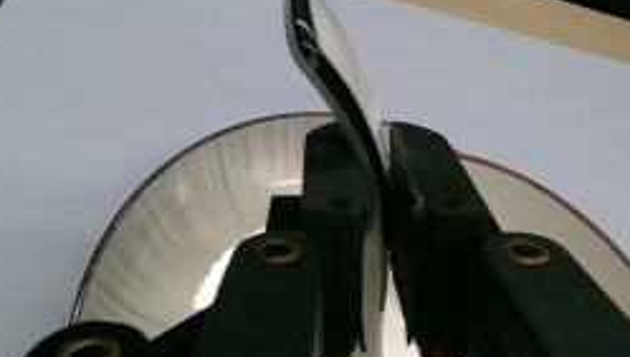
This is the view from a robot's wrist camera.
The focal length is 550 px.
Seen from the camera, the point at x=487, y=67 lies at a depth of 325 millimeters.
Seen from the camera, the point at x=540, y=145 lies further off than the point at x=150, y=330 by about 134 millimeters.
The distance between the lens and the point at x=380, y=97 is 276 millimeters.
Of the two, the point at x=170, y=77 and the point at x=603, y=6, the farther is the point at x=603, y=6.
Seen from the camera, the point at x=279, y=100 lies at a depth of 254 millimeters.
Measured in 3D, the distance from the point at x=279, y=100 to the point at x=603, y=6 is 1016 millimeters.
